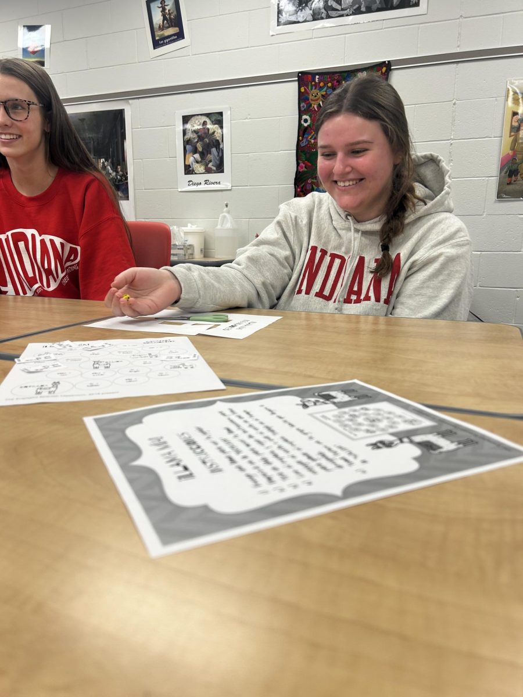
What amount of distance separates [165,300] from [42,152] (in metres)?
0.92

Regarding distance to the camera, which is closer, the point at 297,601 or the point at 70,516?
the point at 297,601

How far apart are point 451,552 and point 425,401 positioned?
0.83ft

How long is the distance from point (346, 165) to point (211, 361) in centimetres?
85

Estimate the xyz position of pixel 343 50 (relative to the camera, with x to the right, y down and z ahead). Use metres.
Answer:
(0.41, -1.49, 2.47)

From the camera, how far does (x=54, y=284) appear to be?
1519 millimetres

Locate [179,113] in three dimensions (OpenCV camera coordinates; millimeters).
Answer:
(-480, -1373, 2889)

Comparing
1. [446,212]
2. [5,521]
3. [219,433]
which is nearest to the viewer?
[5,521]

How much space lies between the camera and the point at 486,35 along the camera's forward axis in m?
2.23

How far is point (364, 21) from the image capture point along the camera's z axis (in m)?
2.40

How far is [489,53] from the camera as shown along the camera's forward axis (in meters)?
2.24

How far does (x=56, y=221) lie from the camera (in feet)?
4.97

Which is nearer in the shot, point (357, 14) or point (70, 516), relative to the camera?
point (70, 516)

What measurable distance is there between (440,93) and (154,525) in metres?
2.61

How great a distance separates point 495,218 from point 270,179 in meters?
1.18

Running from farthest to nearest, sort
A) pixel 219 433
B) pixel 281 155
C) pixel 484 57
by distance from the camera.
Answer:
pixel 281 155 → pixel 484 57 → pixel 219 433

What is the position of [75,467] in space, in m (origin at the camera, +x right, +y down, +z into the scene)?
(-0.14, 0.09, 0.37)

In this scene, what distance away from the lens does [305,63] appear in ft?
8.36

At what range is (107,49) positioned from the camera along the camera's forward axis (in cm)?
298

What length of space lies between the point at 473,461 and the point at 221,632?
0.24 m

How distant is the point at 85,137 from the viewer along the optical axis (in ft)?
10.4

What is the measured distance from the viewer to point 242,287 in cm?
114
